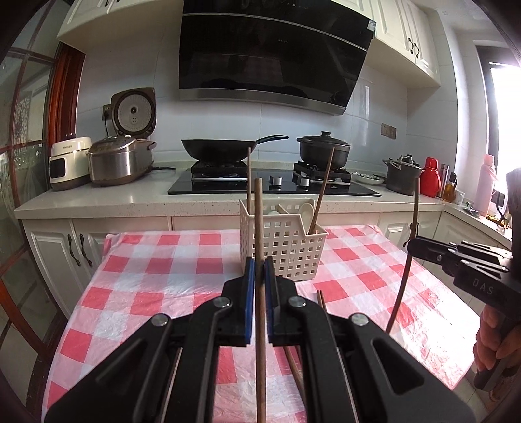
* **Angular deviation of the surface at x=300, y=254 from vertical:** 1°
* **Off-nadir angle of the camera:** 69°
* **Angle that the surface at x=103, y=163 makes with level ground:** 84°
